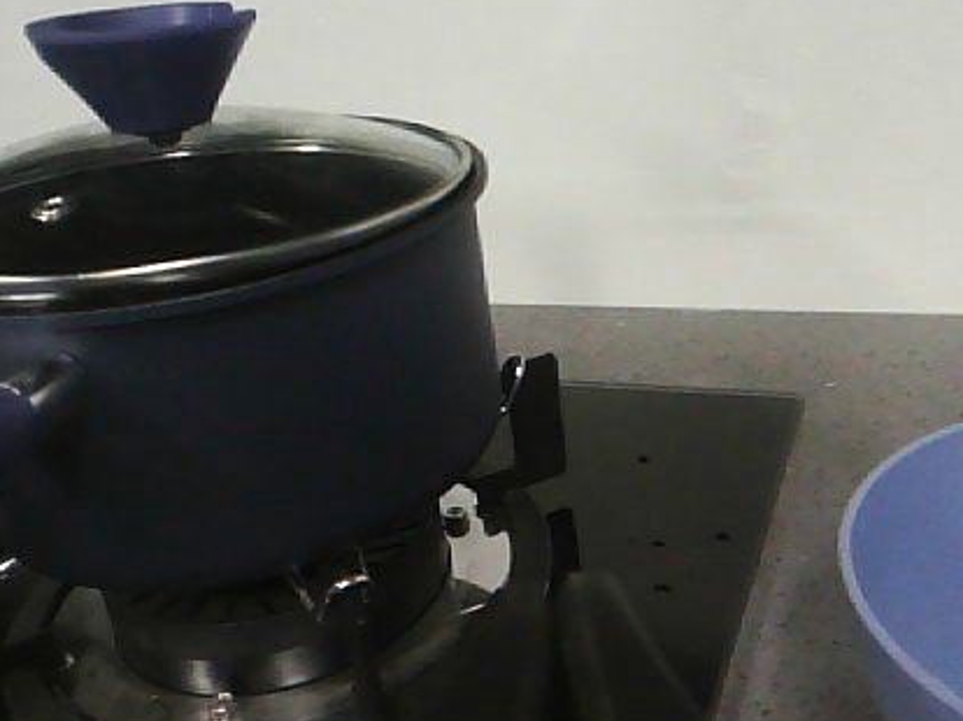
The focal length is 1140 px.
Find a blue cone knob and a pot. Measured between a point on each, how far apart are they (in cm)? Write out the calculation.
Blue cone knob: at (152, 66), depth ≈ 30.2 cm
Pot: at (205, 338), depth ≈ 26.7 cm
Offset across the image ≈ 7.6 cm
Depth offset = 30.2 - 26.7 = 3.5 cm
Total distance = √(offset across the image² + depth offset²) = √(7.6² + 3.5²) = 8.4 cm
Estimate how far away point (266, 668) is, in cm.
33.6
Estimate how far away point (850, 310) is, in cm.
58.9
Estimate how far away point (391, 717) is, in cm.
32.3
